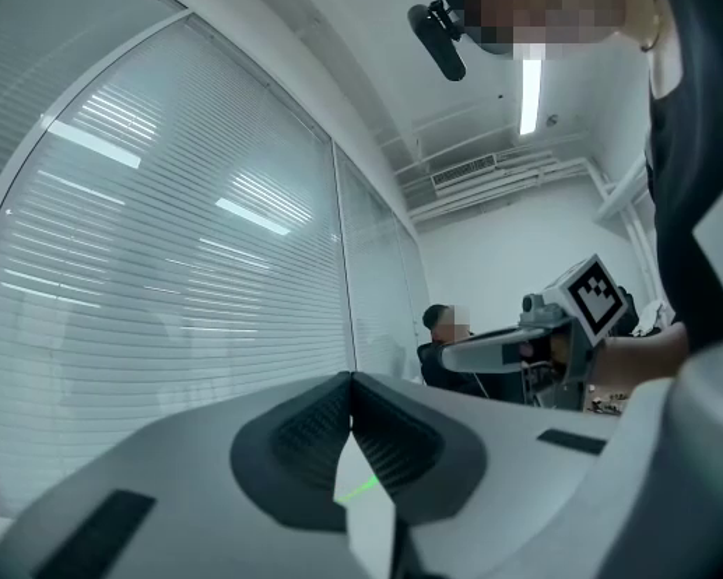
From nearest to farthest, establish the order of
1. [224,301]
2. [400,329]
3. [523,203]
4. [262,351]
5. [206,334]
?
[206,334], [224,301], [262,351], [400,329], [523,203]

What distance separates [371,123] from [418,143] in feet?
2.231

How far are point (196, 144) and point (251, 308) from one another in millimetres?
485

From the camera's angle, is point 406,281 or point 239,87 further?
point 406,281

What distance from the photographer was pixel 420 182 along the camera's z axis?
2.847m

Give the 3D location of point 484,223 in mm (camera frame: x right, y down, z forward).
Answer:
(1834, -945, 2808)

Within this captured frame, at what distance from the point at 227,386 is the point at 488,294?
119.13 inches

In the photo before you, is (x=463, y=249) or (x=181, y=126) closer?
(x=181, y=126)

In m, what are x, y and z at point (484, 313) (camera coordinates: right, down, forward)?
(1.642, 0.349, 2.646)

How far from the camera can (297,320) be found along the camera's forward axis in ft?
2.182

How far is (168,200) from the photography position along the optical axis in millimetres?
339

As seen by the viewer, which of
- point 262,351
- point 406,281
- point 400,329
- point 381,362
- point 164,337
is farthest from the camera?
point 406,281

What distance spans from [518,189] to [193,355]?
3.618 m

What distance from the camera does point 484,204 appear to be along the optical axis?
2.841 meters

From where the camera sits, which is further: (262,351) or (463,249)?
(463,249)

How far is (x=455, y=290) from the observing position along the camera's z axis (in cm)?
285.0

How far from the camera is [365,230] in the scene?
1346 millimetres

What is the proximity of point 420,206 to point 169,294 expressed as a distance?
120.68 inches

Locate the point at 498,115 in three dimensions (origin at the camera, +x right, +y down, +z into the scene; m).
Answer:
(1.790, -2.134, 1.903)

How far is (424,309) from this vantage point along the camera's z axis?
2435 mm

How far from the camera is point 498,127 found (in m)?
2.092

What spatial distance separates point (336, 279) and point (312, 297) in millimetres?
194

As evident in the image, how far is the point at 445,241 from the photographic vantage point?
118.72 inches
